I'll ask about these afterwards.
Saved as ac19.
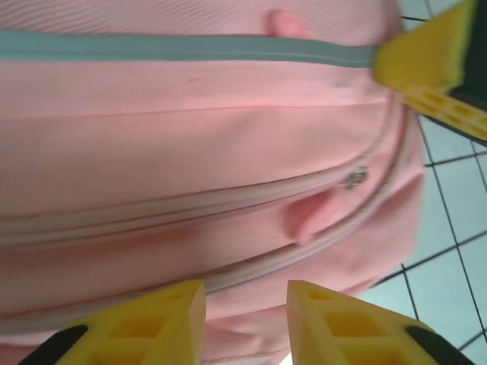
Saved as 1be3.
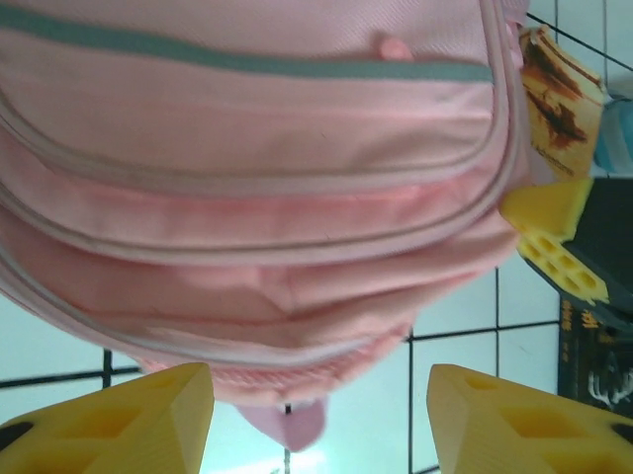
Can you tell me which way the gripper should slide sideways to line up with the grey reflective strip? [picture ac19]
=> Left
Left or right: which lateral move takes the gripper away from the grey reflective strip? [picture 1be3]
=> Right
